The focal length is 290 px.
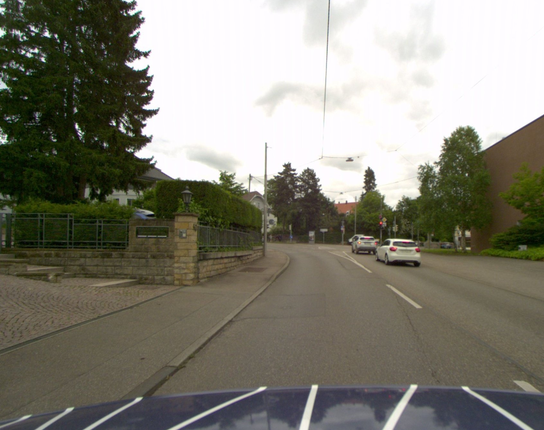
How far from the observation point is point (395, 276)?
10.7m

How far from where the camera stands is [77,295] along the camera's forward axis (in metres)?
7.39

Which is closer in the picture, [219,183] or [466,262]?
[466,262]

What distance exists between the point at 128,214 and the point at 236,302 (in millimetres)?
4620

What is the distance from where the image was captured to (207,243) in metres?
10.4

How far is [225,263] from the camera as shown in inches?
456

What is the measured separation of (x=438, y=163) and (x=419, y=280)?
59.2ft

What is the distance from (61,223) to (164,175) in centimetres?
4339

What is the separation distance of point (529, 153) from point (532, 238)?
697cm

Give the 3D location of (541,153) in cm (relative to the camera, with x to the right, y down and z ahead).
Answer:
(1932, -445, 1870)

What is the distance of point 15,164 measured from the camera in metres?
19.4

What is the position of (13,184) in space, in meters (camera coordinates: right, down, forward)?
(-14.81, -1.63, 19.87)

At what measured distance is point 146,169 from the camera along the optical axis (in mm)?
23601

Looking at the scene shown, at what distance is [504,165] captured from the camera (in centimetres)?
2288

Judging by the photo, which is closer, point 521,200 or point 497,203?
point 521,200

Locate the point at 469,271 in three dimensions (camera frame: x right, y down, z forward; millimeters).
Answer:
(9548, 2668, 12705)

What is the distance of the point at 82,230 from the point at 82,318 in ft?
15.0

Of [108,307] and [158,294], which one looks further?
[158,294]

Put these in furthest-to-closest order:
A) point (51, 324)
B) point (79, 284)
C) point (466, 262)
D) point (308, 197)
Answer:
point (308, 197) → point (466, 262) → point (79, 284) → point (51, 324)

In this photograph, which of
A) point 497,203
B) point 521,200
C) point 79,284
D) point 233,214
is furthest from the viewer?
point 497,203

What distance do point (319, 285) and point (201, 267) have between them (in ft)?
12.8

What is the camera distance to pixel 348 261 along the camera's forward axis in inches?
699

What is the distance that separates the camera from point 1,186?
19445 mm
